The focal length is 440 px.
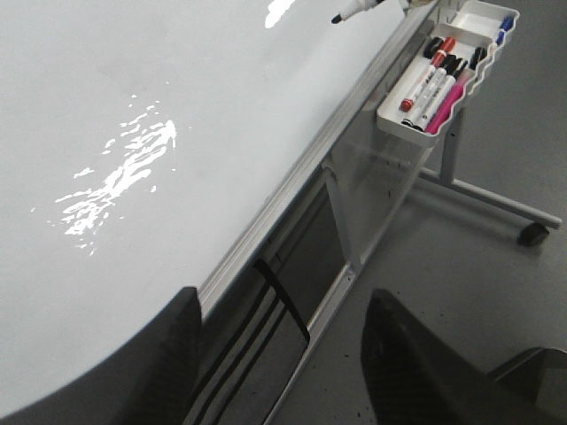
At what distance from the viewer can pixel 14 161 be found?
0.271 m

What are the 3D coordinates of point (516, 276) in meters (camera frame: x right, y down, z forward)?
(0.600, 0.212, 1.141)

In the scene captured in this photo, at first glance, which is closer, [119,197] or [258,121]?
[119,197]

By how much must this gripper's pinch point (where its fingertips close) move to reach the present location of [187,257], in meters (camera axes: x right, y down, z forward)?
(-0.071, 0.013, 0.208)

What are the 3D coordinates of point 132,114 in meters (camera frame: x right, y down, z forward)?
(-0.106, -0.056, 0.308)

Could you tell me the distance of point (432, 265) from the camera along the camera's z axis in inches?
47.27

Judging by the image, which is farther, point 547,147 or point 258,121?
point 547,147

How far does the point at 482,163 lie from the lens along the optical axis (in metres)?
1.332

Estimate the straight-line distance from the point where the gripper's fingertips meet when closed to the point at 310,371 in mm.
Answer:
1051

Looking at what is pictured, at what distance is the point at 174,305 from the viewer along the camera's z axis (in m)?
0.098

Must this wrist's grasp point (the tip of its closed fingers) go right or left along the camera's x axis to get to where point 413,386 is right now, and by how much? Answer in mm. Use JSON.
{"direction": "right", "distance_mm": 24}

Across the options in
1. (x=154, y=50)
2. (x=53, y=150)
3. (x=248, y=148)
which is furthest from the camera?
(x=248, y=148)

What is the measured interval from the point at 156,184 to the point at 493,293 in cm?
106.2

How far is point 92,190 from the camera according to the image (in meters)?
0.293

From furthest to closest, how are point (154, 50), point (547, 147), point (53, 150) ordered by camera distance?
1. point (547, 147)
2. point (154, 50)
3. point (53, 150)

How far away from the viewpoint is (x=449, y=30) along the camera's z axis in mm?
624

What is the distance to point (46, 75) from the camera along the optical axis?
11.05 inches

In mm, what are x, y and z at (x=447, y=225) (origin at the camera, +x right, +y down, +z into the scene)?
(467, 87, 1252)

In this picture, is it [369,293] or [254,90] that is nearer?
[254,90]

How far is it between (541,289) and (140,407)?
1258 millimetres

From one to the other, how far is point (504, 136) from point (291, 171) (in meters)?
1.215

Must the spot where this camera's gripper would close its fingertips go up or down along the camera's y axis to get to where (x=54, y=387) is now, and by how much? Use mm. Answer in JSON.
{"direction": "down", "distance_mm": 89}

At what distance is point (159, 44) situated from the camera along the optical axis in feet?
1.046

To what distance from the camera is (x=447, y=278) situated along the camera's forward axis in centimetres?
117.2

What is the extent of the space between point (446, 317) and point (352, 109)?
34.83 inches

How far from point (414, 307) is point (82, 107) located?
1.039 metres

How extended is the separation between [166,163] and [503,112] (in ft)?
4.500
